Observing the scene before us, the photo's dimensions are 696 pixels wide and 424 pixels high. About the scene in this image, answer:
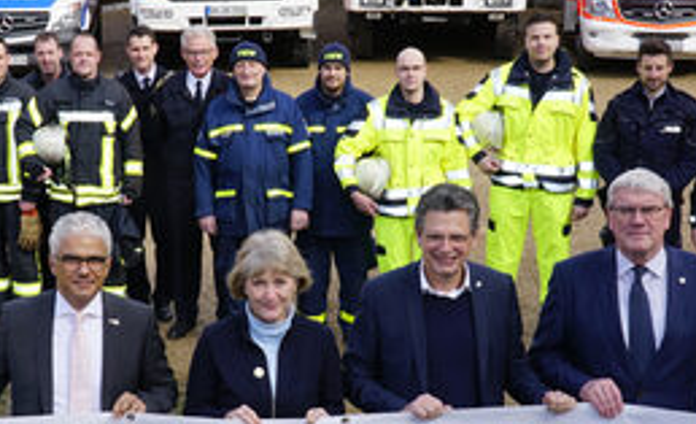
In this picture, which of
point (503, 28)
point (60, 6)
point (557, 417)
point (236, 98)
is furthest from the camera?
point (503, 28)

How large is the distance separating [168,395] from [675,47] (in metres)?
15.8

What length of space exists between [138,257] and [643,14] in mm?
11736

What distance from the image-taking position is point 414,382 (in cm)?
494

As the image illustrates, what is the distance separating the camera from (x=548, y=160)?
8751mm

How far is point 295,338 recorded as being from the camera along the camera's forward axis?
4804mm

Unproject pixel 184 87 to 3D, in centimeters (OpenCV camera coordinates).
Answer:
(-109, -83, 930)

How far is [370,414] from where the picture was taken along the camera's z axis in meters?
4.82

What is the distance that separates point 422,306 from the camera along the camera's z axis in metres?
4.88

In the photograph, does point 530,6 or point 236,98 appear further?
point 530,6

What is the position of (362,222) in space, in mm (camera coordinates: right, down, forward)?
(93, 69, 8935)

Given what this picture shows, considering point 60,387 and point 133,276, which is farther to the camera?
point 133,276

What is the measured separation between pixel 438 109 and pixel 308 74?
12545 mm

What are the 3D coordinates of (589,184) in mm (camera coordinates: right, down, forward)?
(1501, -166, 8840)

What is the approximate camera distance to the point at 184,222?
31.2 ft

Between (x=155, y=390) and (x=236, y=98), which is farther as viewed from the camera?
(x=236, y=98)

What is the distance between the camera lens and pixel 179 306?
969cm

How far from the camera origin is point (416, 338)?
4890 millimetres

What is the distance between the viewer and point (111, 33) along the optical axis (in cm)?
2566

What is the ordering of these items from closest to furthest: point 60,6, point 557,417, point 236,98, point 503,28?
point 557,417, point 236,98, point 60,6, point 503,28

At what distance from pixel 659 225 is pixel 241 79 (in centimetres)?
404

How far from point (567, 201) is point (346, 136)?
1.44 m

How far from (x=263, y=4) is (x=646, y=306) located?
14560 mm
